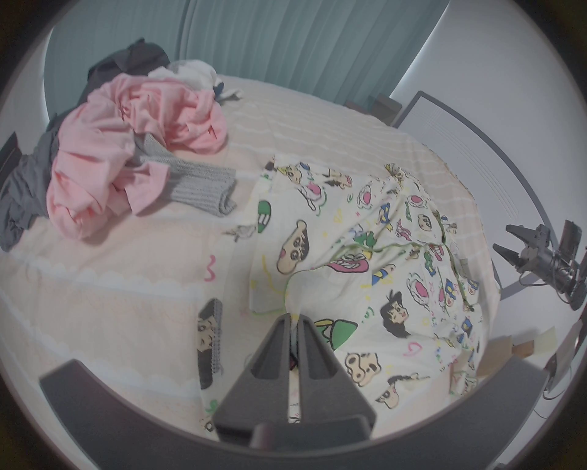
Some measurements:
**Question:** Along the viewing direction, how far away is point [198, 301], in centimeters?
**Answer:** 10.7 cm.

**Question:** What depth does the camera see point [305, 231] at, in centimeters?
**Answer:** 16.1 cm.

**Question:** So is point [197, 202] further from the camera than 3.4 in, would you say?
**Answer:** Yes.

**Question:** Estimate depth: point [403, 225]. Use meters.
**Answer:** 0.248 m.

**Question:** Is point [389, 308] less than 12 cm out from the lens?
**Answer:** No.

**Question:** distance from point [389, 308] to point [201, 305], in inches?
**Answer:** 7.4 in.

